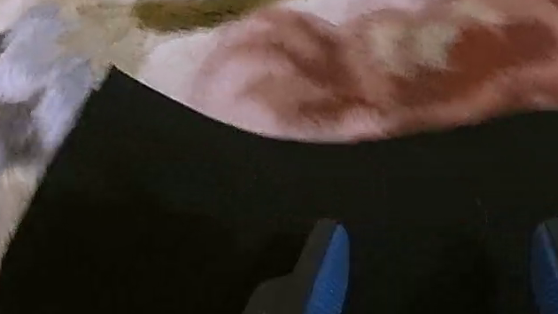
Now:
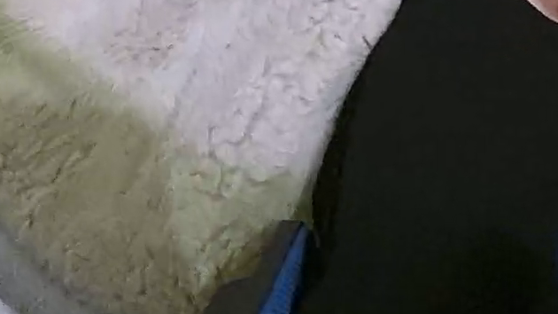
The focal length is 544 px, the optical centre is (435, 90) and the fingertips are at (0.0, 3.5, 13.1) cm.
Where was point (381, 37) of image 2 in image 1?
[10, 245]
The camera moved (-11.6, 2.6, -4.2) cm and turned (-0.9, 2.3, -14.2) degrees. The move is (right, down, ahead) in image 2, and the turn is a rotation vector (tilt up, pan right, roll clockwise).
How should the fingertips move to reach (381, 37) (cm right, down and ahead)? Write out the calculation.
Same point in image 1: (10, 245)
Lens distortion: too large to triangulate
Depth by eye: about 14.9 cm
Right of the camera = (x - centre x) * depth / focal length = (381 - 435) * 14.9 / 544 = -1.5 cm
Down from the camera = (y - centre y) * depth / focal length = (37 - 90) * 14.9 / 544 = -1.5 cm
From the fingertips = (right, down, depth) - fingertips = (-1.5, -1.5, 14.9) - (0.0, 3.5, 13.1) = (-1.5, -5.0, 1.8) cm
If I closed now, would that point be between the fingertips? no
